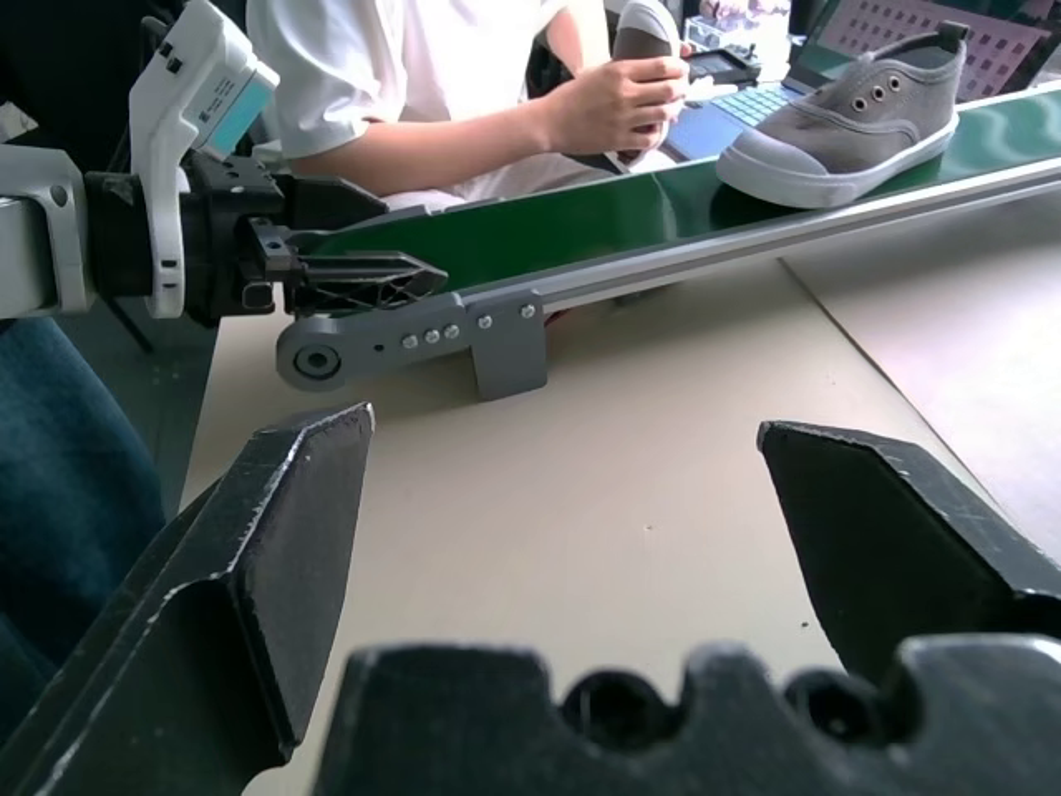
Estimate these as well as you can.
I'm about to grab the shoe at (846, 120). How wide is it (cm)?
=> 5.8 cm
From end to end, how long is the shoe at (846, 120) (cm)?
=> 13.0 cm
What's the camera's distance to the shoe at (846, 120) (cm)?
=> 32.9 cm
